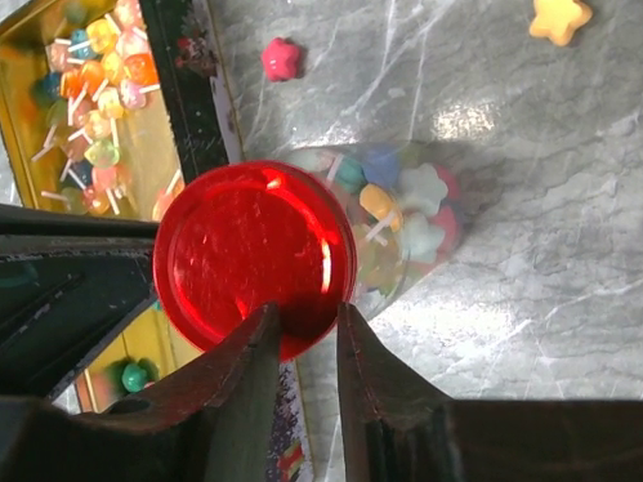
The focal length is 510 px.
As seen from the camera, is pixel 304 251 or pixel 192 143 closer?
pixel 304 251

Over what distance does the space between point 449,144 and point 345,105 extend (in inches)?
2.45

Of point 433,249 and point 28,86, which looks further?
point 28,86

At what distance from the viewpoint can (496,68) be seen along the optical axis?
0.778 ft

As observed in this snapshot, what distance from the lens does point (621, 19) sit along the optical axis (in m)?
0.209

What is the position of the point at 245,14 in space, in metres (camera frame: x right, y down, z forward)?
(-0.045, -0.134, 0.301)

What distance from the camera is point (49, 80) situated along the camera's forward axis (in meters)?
0.390

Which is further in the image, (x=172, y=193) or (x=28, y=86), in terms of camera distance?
(x=28, y=86)

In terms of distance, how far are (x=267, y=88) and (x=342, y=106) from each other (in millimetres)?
52

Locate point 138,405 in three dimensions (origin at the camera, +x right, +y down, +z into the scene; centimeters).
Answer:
(-2.8, 2.5, 7.6)

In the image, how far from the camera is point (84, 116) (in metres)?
0.377

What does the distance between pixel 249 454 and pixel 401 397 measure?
0.043 metres

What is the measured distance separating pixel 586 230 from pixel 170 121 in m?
0.216

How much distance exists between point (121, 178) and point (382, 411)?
0.351m

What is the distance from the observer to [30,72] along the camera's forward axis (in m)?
0.385

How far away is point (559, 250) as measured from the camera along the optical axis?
238mm

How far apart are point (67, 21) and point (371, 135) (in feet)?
0.775

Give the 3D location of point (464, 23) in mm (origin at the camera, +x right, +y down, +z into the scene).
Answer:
(68, -103, 241)

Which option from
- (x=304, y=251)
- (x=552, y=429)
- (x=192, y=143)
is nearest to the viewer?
(x=552, y=429)

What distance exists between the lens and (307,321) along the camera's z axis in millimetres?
150

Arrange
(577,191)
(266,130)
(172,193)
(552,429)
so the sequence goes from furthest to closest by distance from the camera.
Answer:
(172,193), (266,130), (577,191), (552,429)

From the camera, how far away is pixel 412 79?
10.17 inches

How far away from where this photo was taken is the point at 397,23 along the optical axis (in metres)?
0.257
